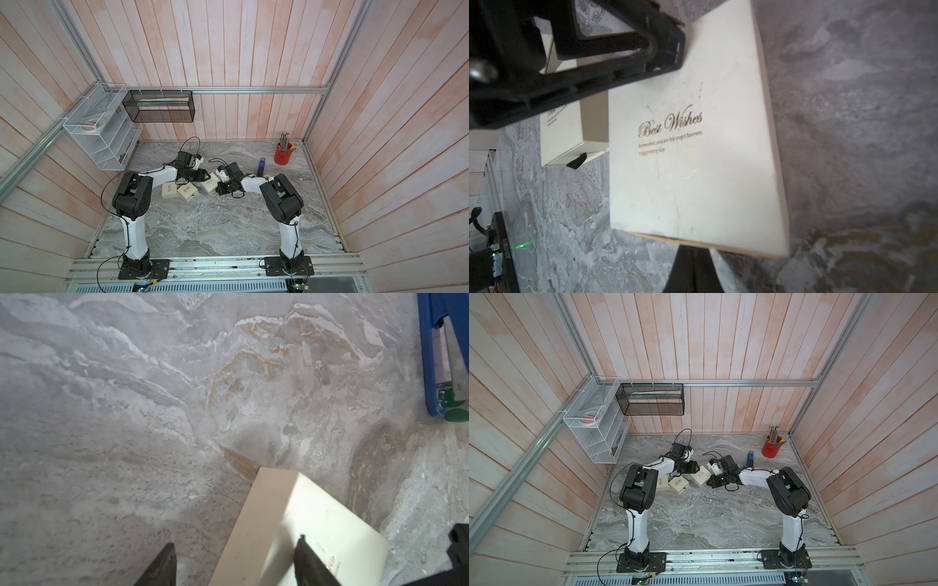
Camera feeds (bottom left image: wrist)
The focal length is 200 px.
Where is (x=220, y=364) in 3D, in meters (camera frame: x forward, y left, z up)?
(0.122, 0.009, 0.043)

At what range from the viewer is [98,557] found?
9.1cm

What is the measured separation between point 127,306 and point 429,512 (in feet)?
1.127

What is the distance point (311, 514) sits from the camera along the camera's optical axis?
0.324 feet

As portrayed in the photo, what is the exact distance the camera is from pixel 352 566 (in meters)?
0.108

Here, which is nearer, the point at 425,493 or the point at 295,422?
the point at 295,422

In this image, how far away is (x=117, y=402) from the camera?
97mm

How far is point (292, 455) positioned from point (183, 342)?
9.9cm

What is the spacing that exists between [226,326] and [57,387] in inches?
3.68

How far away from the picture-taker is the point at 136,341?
0.101 m

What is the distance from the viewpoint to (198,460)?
0.113 meters

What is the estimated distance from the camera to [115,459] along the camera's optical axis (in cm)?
9.5

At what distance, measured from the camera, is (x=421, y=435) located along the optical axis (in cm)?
23.4

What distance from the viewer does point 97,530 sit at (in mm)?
91

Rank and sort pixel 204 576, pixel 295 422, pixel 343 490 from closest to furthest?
1. pixel 204 576
2. pixel 295 422
3. pixel 343 490

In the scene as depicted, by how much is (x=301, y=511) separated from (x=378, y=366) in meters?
0.184

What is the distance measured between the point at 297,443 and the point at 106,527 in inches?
4.88

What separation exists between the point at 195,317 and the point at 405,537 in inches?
10.72

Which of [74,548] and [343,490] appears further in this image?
[343,490]

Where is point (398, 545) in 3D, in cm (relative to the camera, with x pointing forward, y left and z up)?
(20.1, -16.4, -9.9)

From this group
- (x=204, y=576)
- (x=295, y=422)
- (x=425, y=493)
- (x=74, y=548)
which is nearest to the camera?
(x=74, y=548)

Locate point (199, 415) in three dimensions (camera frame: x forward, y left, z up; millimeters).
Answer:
(115, 20, 13)

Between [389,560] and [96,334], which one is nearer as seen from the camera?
[96,334]
